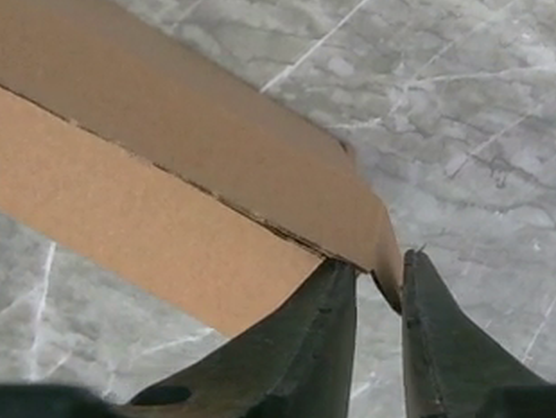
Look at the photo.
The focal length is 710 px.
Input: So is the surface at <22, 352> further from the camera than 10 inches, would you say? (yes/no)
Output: Yes
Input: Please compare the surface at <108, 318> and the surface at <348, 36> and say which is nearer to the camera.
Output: surface at <348, 36>
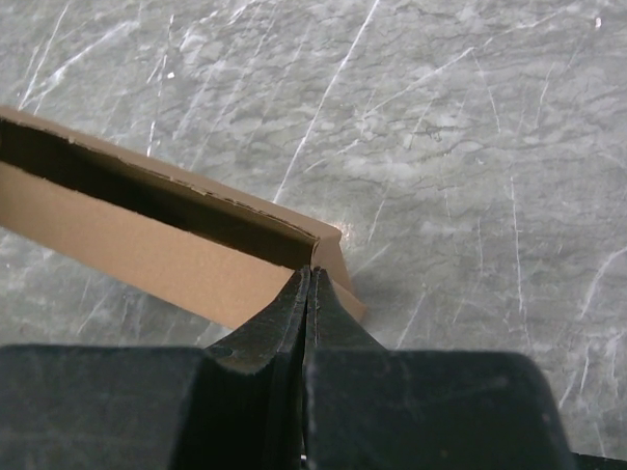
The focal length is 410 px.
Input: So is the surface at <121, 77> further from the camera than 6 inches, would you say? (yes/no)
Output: Yes
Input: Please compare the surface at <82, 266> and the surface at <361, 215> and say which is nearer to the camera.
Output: surface at <361, 215>
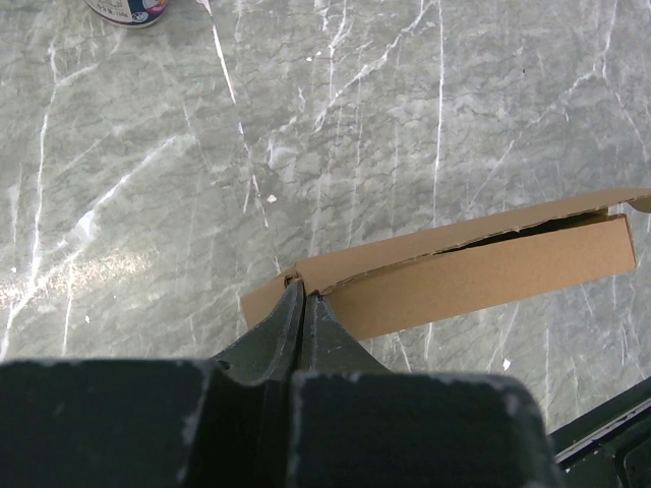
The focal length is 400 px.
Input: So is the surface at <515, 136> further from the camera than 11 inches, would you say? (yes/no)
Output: Yes
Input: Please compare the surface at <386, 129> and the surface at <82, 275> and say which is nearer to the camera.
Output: surface at <82, 275>
